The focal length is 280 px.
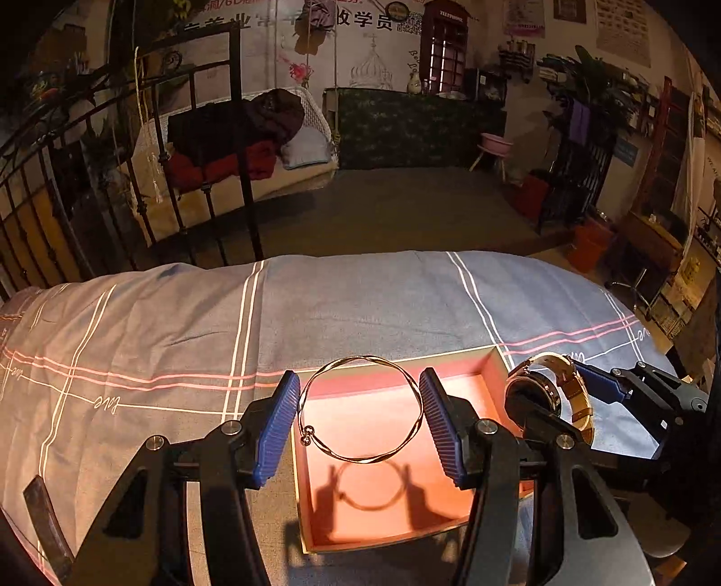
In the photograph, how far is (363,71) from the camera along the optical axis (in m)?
1.935

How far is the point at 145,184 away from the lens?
38.17 inches

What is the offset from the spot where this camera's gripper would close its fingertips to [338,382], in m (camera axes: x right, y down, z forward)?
(-0.020, 0.039, 0.120)

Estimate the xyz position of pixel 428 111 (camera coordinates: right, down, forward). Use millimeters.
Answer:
(623, -1764, 2038)

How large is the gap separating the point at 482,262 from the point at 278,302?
327 millimetres

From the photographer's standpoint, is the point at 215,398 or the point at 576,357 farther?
the point at 576,357

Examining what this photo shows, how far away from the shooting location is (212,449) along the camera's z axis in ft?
0.204

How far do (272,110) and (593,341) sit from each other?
1.765 meters

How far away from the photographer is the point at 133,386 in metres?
0.254

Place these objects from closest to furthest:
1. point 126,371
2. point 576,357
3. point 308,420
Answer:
point 308,420 < point 126,371 < point 576,357

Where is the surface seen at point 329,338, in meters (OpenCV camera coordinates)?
(-0.036, 0.040, 0.320)

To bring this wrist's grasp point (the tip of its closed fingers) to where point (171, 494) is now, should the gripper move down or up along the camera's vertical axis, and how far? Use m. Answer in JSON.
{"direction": "down", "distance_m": 0.016}

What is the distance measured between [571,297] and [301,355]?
17.42 inches

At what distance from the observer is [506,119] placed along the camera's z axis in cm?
229.2

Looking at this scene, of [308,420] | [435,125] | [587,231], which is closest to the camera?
[308,420]

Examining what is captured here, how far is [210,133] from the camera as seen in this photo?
3.580 feet

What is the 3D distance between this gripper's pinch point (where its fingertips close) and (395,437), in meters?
0.143

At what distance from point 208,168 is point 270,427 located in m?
1.413

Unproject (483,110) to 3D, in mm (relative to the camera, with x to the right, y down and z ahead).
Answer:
(1297, -2031, 2171)

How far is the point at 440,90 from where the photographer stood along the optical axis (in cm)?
221.2

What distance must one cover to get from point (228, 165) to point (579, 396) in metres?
1.470

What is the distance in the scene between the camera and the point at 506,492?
50mm

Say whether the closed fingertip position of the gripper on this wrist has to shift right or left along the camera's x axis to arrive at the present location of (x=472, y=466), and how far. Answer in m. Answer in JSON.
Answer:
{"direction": "right", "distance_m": 0.032}

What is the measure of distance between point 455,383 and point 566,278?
0.339 meters

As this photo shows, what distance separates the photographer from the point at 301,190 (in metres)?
1.329

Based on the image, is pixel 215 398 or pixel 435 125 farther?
pixel 435 125
